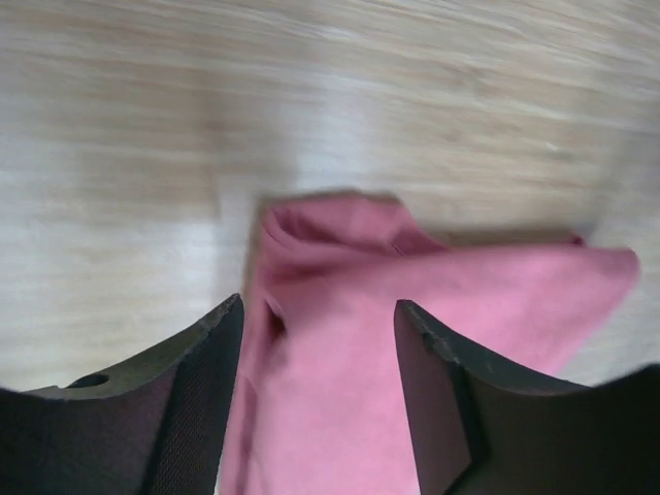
> Kindly provide the distance between the point at 259,224 and the point at 543,18.
[A] 5cm [B] 17cm [C] 3cm [D] 10cm
[B] 17cm
> Between the point at 298,381 and the point at 395,90, which is nearer the lens?
[A] the point at 395,90 [B] the point at 298,381
[A] the point at 395,90
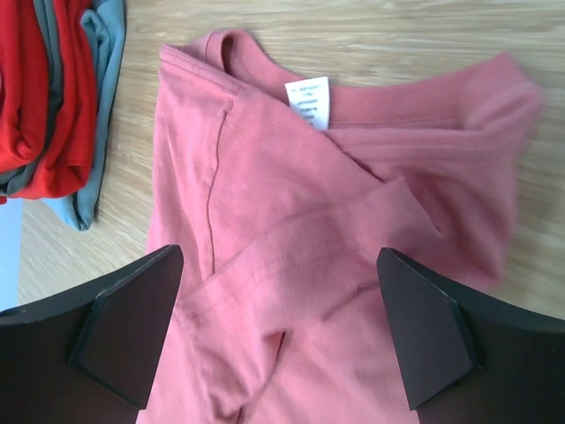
> Kindly provide the distance between the point at 377,156 and the point at 35,348.
[A] 29cm [B] 15cm
[B] 15cm
> Between the point at 229,58 and the point at 425,262, which is nearer the lens?
[A] the point at 229,58 [B] the point at 425,262
[B] the point at 425,262
